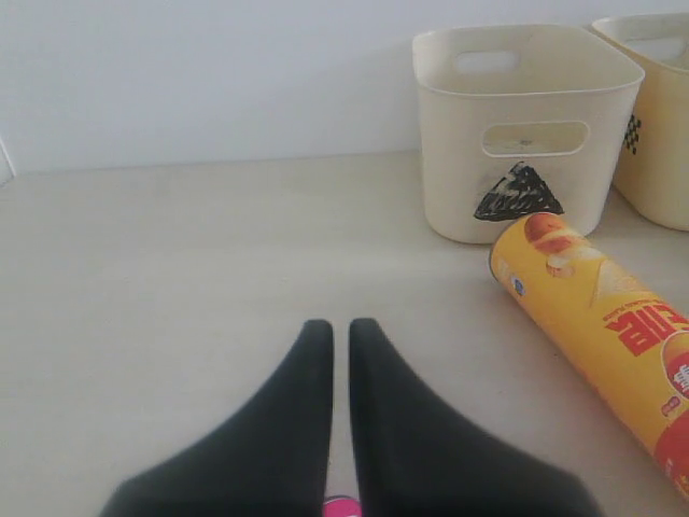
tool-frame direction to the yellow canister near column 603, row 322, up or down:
Down
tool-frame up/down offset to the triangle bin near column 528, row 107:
Up by 2 cm
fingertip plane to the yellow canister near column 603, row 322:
17 cm
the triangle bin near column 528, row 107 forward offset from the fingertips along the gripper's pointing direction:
30 cm
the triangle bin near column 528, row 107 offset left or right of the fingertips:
Right by 14 cm
